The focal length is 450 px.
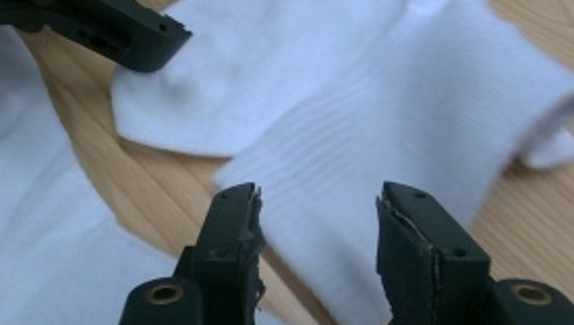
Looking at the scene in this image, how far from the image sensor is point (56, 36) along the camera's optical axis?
0.201 meters

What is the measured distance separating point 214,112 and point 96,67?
6.1 cm

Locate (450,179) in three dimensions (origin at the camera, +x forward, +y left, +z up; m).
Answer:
(0.130, -0.047, -0.005)

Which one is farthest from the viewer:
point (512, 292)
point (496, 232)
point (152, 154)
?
point (152, 154)

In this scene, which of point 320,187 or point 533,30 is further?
point 533,30

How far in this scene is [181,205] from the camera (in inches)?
5.93

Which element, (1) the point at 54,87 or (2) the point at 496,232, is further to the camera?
(1) the point at 54,87

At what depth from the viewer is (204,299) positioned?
0.071m

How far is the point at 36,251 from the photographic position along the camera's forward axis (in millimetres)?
144

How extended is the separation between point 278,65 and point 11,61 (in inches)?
4.56

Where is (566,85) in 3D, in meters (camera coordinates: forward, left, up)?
(0.122, -0.075, 0.020)

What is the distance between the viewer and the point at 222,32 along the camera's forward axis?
0.187 meters

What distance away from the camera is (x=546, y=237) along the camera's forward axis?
0.448 ft

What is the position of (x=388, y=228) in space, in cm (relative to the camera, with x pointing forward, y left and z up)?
(9.2, -2.1, -1.4)

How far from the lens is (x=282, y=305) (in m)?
0.130

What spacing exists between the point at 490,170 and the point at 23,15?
0.451ft

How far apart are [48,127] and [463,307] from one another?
0.162 metres

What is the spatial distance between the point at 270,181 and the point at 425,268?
77 millimetres

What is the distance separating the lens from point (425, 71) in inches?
6.33

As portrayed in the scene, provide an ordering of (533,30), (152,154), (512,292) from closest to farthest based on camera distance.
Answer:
(512,292) → (152,154) → (533,30)

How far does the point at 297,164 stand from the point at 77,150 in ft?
0.276

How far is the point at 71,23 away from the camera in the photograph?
142mm

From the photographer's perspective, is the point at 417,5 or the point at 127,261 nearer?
the point at 127,261
